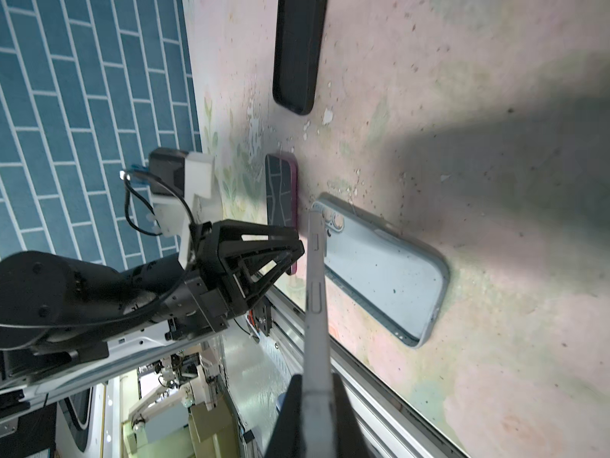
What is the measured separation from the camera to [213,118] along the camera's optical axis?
544 mm

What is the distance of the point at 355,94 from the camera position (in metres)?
0.218

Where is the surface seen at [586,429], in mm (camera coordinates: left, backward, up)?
(-144, -123, -96)

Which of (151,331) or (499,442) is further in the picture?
(151,331)

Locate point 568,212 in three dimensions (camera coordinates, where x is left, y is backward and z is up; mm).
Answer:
(-125, -119, 7)

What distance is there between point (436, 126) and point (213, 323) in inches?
8.21

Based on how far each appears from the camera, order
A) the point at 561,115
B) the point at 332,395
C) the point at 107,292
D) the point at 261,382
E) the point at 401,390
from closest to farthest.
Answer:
the point at 332,395, the point at 561,115, the point at 107,292, the point at 401,390, the point at 261,382

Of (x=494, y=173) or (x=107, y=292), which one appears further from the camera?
(x=107, y=292)

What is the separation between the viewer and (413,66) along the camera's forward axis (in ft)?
0.565

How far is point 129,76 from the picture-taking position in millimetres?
605

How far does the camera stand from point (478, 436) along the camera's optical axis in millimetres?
171

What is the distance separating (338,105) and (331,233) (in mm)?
113

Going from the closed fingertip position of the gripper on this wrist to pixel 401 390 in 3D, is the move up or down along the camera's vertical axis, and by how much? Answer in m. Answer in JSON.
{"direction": "down", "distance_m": 0.082}

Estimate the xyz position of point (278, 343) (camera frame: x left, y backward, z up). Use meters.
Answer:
(0.045, -0.435, -0.184)

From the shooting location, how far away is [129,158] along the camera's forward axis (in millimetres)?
633

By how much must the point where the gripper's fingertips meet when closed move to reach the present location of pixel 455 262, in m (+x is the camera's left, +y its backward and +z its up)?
(-0.098, -0.075, 0.033)

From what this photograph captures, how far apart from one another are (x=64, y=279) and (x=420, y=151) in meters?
0.229

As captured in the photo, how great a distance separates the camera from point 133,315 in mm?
199

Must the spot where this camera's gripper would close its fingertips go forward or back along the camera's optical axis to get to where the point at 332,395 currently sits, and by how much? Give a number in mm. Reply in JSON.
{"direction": "back", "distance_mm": 22}

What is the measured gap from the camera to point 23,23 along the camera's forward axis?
0.507 metres

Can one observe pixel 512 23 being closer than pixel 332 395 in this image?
No

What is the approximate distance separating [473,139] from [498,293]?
0.086 m

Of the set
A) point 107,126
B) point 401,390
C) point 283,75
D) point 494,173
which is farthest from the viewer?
point 107,126

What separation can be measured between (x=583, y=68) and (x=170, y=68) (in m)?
0.750

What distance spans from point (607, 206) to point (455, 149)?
72 mm

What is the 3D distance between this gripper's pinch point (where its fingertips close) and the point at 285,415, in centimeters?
2.2

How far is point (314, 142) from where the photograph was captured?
27.2 centimetres
